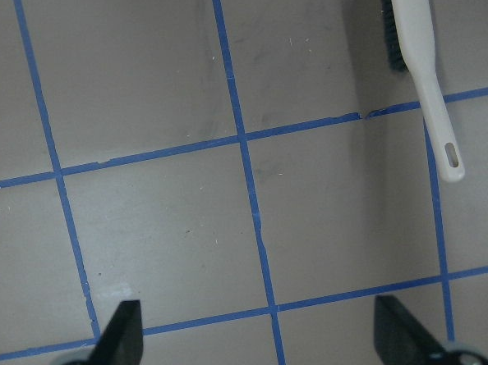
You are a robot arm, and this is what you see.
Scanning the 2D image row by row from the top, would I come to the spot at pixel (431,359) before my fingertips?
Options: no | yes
no
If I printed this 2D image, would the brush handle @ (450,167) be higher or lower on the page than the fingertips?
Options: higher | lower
higher
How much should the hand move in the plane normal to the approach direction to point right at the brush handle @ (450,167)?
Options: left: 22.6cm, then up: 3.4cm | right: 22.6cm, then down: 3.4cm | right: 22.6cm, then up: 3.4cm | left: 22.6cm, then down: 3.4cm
right: 22.6cm, then up: 3.4cm
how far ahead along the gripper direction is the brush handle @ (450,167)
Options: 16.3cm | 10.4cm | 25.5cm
25.5cm
